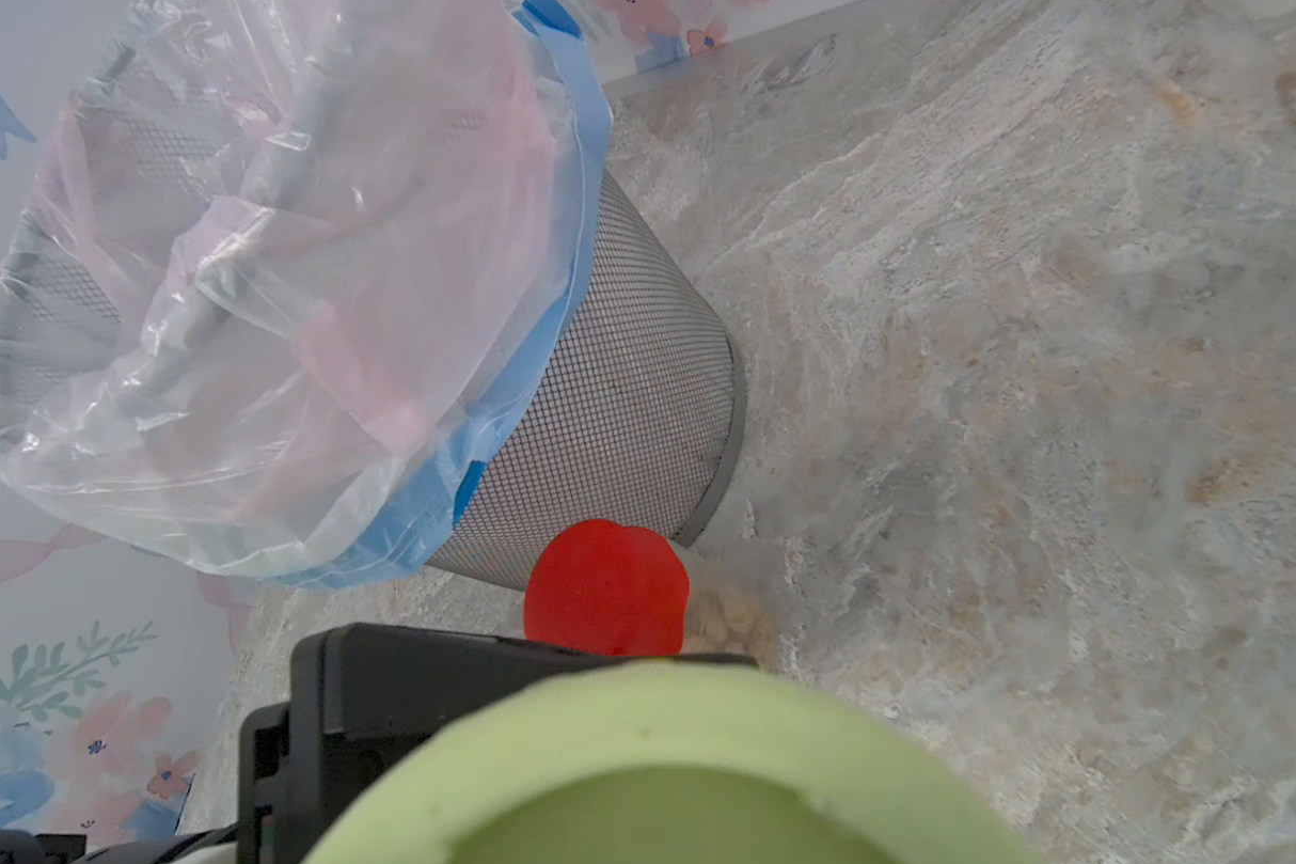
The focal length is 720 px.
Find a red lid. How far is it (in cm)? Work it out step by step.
Location: (609, 586)
Endpoints: (533, 573), (686, 603)
Apparent size = sqrt((686 - 533)**2 + (603 - 573)**2) = 156 px
Physical size ~ 6.8 cm
Distance from the camera = focal length * physical size / apparent size = 720 * 6.8 / 156 = 31.4 cm
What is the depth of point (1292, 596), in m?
0.277
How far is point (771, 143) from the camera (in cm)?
49.1
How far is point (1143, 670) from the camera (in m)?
0.296
